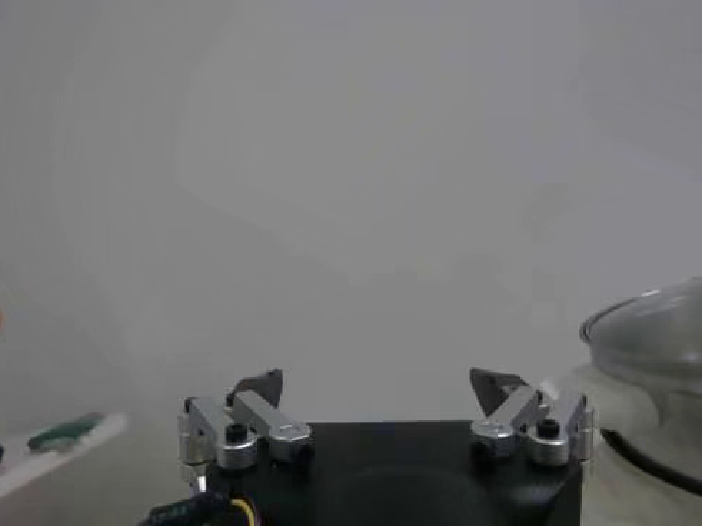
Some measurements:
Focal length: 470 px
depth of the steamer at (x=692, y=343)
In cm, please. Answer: around 39.6 cm
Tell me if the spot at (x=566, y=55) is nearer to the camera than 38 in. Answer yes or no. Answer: yes
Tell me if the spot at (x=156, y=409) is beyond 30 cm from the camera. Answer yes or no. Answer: yes
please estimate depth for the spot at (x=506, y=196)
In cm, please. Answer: around 60.1 cm
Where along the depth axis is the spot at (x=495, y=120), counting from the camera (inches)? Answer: around 23.7 in
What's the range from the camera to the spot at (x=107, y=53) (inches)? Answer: around 26.6 in
